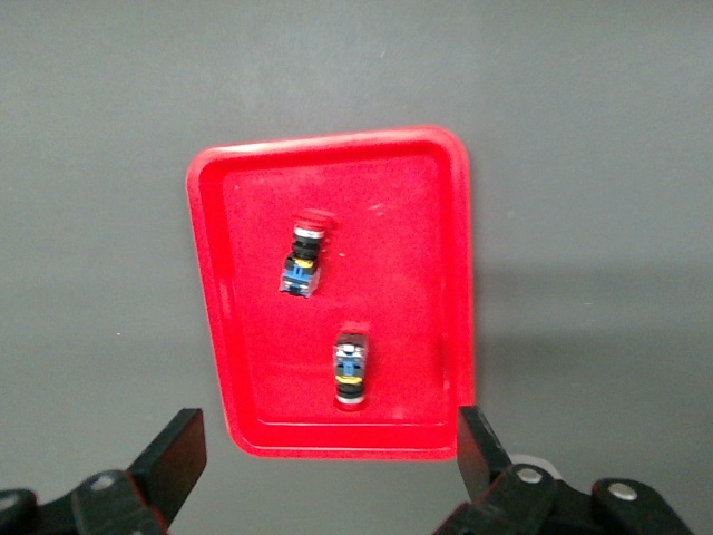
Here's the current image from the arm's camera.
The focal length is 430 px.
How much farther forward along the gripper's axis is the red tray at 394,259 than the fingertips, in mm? 273 millimeters
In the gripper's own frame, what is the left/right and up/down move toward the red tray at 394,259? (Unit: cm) right 4.5 centimeters / up 5.2 centimeters
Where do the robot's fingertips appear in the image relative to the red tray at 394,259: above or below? below
